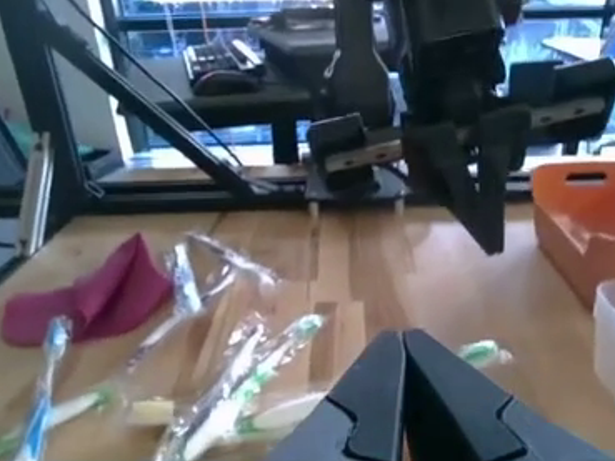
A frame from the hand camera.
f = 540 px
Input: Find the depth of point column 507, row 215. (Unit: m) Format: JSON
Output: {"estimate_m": 0.632}
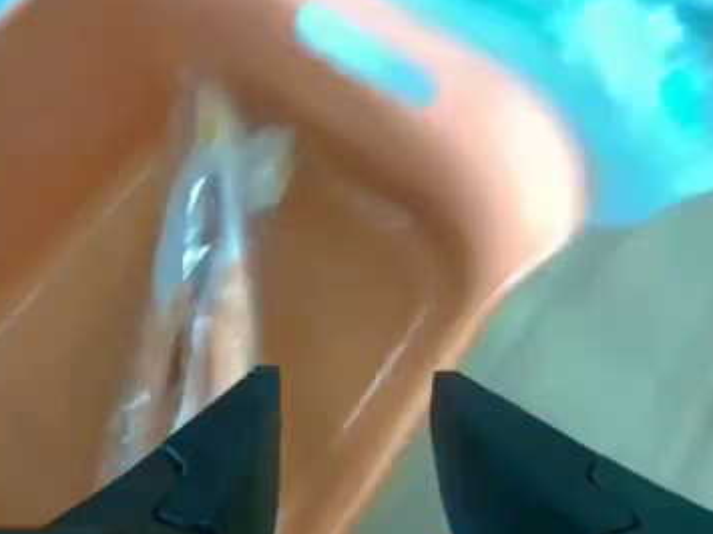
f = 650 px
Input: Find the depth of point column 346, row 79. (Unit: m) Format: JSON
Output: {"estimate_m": 0.190}
